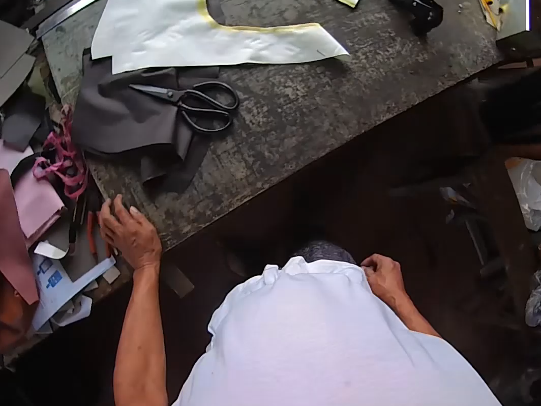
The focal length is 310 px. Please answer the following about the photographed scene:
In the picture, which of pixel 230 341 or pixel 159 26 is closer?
pixel 230 341

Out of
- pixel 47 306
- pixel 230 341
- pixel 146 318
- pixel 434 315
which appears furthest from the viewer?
pixel 434 315

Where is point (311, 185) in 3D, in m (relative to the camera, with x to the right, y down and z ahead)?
(0.168, -0.073, 1.268)

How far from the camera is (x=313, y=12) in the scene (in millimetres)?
602

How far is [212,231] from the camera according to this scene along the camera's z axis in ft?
4.100

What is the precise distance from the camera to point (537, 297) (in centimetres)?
88.0

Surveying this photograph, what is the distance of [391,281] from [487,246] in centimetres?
140.3

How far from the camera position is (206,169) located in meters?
0.577

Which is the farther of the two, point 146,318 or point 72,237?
point 72,237

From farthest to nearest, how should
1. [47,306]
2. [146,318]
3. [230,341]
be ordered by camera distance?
[47,306], [146,318], [230,341]

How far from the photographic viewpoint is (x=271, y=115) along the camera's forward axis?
1.955 ft

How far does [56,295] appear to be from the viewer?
532mm

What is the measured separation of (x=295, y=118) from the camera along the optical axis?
602 millimetres

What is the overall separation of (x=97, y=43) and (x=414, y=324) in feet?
2.689

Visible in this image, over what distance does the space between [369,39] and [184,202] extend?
538 mm

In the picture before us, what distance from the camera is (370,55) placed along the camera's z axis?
24.53 inches

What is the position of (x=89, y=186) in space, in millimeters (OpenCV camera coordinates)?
(-359, -37, 544)

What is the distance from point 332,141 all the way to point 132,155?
1.289 ft

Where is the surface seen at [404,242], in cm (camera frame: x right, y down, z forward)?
(65.1, 18.7, 141.5)

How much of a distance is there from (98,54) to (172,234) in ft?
1.355

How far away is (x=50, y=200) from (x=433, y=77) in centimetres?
89.7

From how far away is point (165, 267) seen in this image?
1.249 meters

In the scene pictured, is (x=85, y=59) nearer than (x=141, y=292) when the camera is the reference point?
No
